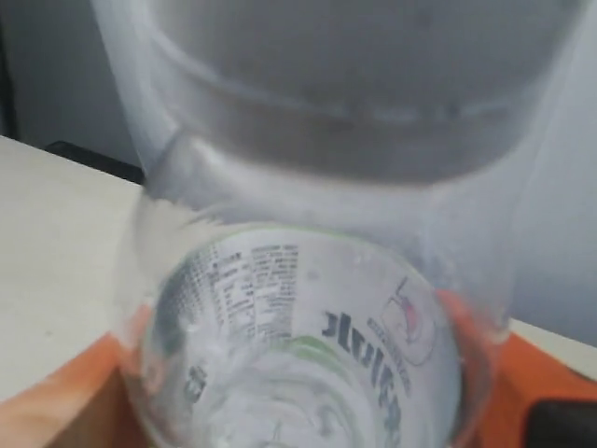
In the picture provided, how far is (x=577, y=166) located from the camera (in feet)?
1.418

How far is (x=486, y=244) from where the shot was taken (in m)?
0.486

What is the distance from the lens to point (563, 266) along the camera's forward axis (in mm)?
476

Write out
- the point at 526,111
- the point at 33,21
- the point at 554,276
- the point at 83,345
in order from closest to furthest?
1. the point at 83,345
2. the point at 526,111
3. the point at 554,276
4. the point at 33,21

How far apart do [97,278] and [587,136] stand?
47.9 centimetres

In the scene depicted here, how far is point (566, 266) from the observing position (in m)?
0.475

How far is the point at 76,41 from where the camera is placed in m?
0.677

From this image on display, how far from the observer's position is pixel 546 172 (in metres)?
0.446

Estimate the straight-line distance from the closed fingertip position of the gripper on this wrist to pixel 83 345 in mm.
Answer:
327

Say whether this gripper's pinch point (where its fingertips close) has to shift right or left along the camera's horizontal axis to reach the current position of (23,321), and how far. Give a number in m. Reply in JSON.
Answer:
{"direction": "left", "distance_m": 0.237}

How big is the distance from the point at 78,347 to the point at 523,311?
1.481 feet

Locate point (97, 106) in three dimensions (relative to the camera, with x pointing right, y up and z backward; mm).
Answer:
(-310, 152, -719)

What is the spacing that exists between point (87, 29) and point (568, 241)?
665mm

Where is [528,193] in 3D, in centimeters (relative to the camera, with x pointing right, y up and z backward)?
(23.0, 1.1, -46.2)

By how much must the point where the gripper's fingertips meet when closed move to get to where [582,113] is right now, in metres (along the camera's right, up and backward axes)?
(0.252, 0.115, -0.293)

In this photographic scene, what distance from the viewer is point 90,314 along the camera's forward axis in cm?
41.5

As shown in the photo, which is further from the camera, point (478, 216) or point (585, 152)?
point (478, 216)

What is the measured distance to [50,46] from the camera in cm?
70.3

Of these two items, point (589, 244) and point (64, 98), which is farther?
point (64, 98)

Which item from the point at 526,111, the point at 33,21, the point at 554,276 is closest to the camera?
the point at 526,111

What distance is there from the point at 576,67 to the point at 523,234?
0.558 ft

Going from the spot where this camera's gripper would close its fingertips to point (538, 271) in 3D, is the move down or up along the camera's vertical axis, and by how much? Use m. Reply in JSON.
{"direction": "down", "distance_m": 0.036}

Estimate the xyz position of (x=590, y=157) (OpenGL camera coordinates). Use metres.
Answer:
(0.268, 0.043, -0.424)

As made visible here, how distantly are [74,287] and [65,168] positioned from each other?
0.265 meters

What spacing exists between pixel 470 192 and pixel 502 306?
0.139 meters

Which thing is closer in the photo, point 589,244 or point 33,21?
point 589,244

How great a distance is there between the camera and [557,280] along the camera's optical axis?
485mm
